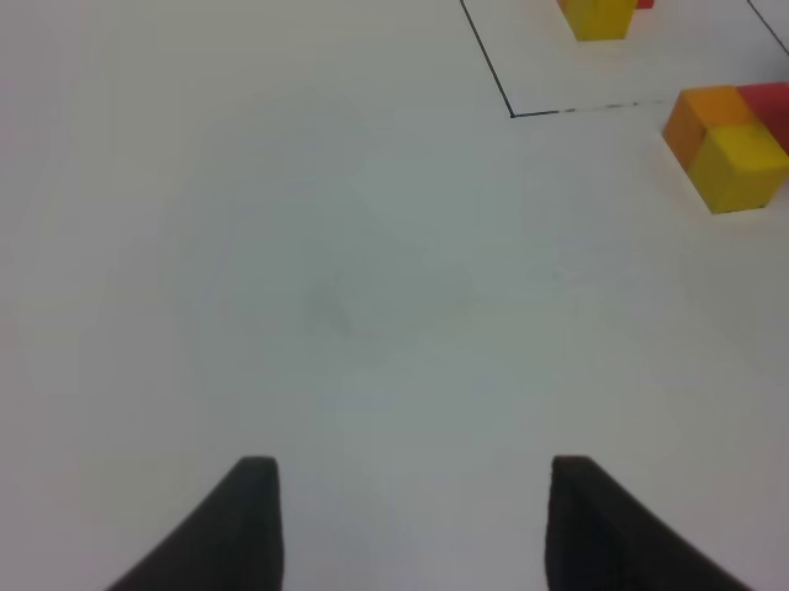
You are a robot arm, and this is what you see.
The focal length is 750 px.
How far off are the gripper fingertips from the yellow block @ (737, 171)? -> approx. 420 mm
